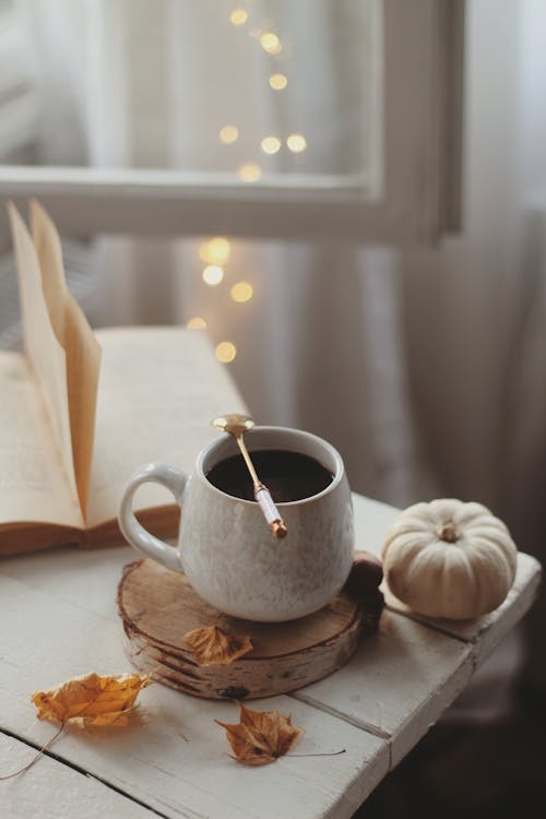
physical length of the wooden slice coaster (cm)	13.2
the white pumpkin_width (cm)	7.9
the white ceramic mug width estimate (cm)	13.0
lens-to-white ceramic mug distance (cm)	87.8
